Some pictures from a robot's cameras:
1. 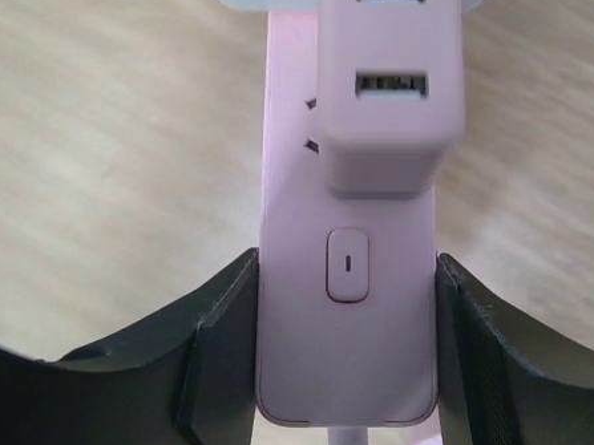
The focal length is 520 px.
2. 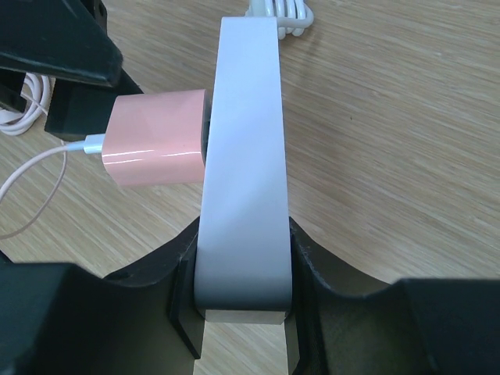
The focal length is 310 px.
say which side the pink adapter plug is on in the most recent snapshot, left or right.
left
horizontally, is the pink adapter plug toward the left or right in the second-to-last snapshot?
right
